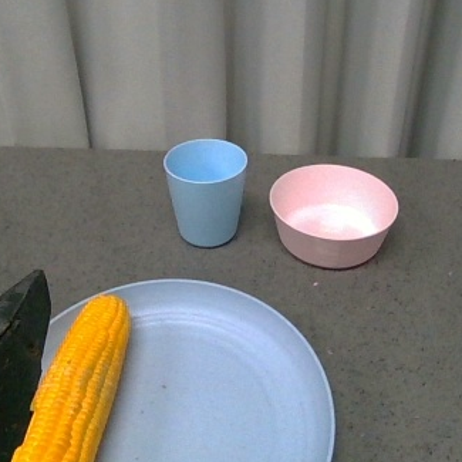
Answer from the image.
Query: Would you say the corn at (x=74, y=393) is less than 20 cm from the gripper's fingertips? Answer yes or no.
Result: no
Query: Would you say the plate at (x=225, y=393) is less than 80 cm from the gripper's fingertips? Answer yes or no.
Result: yes
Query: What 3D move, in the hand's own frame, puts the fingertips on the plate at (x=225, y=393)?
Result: left 0.8 cm; down 27.2 cm; forward 18.4 cm
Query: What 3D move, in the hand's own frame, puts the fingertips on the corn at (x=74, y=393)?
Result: left 10.0 cm; down 22.8 cm; forward 15.0 cm
